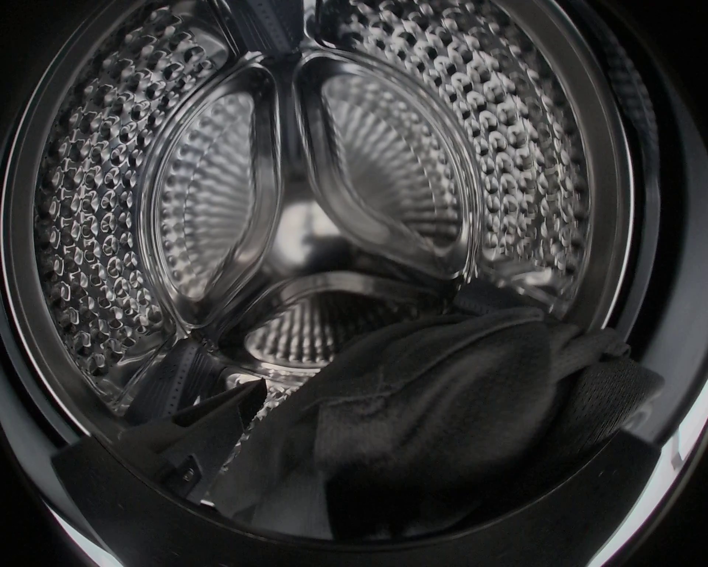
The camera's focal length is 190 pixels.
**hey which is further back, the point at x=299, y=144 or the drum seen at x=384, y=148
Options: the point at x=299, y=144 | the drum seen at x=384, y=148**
the drum seen at x=384, y=148

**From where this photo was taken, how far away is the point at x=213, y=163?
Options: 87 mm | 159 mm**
159 mm

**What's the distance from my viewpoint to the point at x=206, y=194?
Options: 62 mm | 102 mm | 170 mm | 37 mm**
170 mm

